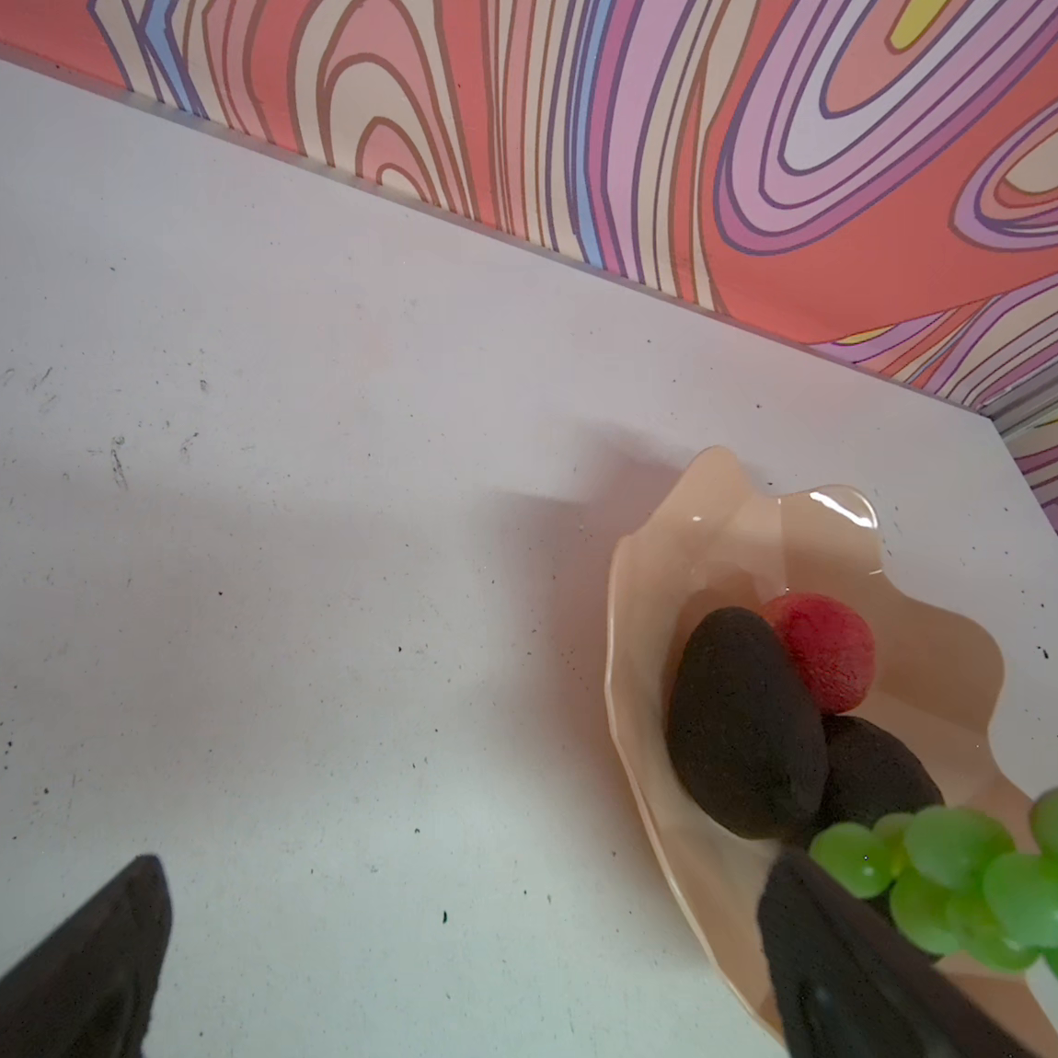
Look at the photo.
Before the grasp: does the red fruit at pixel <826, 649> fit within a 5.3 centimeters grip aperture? yes
